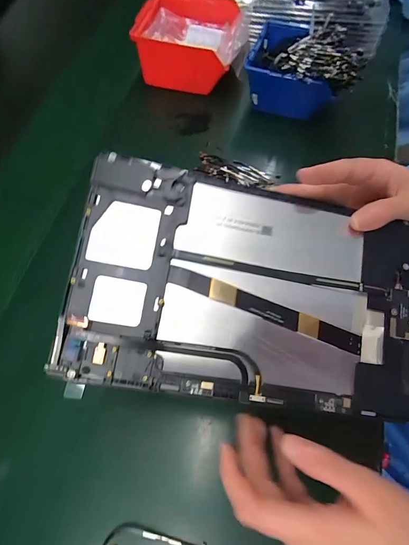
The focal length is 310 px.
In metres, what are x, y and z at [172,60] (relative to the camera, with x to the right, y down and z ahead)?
(-0.039, -0.274, 0.455)

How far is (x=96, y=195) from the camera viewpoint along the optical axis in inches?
8.90

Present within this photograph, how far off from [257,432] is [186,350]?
7.9 centimetres

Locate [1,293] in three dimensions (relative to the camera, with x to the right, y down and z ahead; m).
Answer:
(-0.279, 0.034, 0.457)

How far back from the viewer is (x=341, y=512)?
14.9 cm

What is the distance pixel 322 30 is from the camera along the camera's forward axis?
0.43 meters

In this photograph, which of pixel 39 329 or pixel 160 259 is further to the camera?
pixel 39 329

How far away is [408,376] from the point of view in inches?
8.10

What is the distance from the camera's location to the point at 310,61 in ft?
1.36

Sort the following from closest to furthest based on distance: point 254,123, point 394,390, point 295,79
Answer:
1. point 394,390
2. point 295,79
3. point 254,123

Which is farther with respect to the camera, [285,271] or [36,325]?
[36,325]

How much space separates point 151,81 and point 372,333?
459 millimetres

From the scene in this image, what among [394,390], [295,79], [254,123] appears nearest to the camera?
[394,390]

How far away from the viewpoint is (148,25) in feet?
1.55

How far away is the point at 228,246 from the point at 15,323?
38.0 centimetres

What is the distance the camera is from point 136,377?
0.639ft

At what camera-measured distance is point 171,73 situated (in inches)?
18.51

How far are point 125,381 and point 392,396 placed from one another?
181 millimetres

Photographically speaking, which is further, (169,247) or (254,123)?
(254,123)

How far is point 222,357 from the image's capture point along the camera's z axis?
0.669ft

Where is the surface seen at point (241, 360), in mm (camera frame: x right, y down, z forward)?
(26, 60, 204)

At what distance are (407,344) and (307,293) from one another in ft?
0.27

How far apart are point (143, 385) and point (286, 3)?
0.56m
